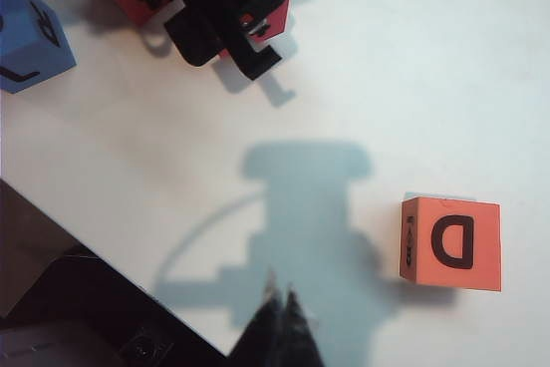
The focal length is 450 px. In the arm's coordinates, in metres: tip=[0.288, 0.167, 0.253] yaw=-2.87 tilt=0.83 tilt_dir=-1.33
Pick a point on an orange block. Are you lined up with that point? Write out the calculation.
Orange block: pixel (450, 236)
Going straight down, the gripper lands at: (303, 270)
Gap right in the picture ≈ 0.088 m
Gap up in the picture ≈ 0.022 m
Picture right, in the arm's axes = (cos(yaw), sin(yaw)) = (cos(-2.87), sin(-2.87)) = (-0.963, -0.268)
Picture up, in the arm's axes = (-sin(yaw), cos(yaw)) = (0.268, -0.963)
Move = gap right × picture right + gap up × picture up = 0.088 × (-0.963, -0.268) + 0.022 × (0.268, -0.963) = (-0.079, -0.045) m
Goal = tip + move = (0.288, 0.167) + (-0.079, -0.045) = (0.209, 0.122) m
Length of the move = √((-0.079)² + (-0.045)²) = 0.091 m
Lined up (within 0.02 m)? 0.091 ≥ 0.02, so no
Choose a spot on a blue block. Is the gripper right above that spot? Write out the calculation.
Blue block: pixel (36, 53)
Going straight down, the gripper lands at: (303, 270)
Gap right in the picture ≈ -0.183 m
Gap up in the picture ≈ 0.137 m
Picture right, in the arm's axes = (cos(yaw), sin(yaw)) = (cos(-2.87), sin(-2.87)) = (-0.963, -0.268)
Picture up, in the arm's axes = (-sin(yaw), cos(yaw)) = (0.268, -0.963)
Move = gap right × picture right + gap up × picture up = -0.183 × (-0.963, -0.268) + 0.137 × (0.268, -0.963) = (0.213, -0.083) m
Goal = tip + move = (0.288, 0.167) + (0.213, -0.083) = (0.501, 0.084) m
Length of the move = √(0.213² + (-0.083)²) = 0.229 m
Lined up (within 0.02 m)? 0.229 ≥ 0.02, so no
